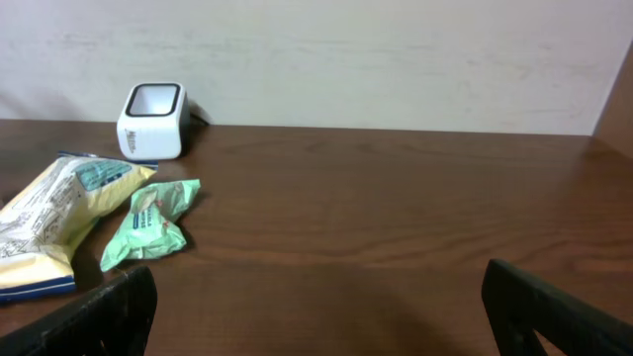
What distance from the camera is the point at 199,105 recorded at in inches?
23.28

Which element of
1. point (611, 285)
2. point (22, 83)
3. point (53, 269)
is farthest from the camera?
point (22, 83)

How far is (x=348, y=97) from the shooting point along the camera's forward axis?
58.4 cm

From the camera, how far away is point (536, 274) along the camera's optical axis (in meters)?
0.313

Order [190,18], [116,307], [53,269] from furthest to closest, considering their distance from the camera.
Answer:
1. [190,18]
2. [53,269]
3. [116,307]

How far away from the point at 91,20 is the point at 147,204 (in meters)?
0.390

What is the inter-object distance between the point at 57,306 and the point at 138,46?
43.2 centimetres

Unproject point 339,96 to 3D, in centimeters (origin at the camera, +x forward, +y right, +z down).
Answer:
(58.2, 4.7, -14.5)

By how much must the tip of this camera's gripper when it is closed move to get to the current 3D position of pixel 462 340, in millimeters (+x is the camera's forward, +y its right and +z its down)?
(157, 118, 95)

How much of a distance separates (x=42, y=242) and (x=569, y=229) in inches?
21.19

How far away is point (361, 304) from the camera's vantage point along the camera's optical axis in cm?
27.9

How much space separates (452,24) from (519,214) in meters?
0.321

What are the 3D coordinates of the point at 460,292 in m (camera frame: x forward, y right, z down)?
(0.292, 0.134, 0.106)

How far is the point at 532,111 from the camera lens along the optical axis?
596 millimetres

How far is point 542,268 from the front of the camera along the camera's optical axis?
0.319 meters

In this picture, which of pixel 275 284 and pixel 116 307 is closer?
pixel 116 307

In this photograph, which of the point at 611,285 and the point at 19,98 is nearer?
the point at 611,285

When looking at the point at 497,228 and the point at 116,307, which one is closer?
the point at 116,307

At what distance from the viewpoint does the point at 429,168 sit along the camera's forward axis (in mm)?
490

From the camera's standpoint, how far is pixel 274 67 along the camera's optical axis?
1.826 feet

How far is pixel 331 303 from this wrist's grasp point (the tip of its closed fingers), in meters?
0.200

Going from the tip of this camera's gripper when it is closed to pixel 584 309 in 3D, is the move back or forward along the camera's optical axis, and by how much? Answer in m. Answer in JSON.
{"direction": "back", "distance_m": 0.030}

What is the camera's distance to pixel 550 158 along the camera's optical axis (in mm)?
529

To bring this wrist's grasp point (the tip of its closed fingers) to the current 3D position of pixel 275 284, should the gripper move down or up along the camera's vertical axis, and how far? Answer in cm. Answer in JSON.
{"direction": "down", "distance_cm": 6.4}

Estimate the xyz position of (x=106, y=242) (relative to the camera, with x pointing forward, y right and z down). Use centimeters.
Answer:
(33.4, -21.7, 6.9)

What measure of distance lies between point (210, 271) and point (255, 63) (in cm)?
37.7

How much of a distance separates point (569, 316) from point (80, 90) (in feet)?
2.371
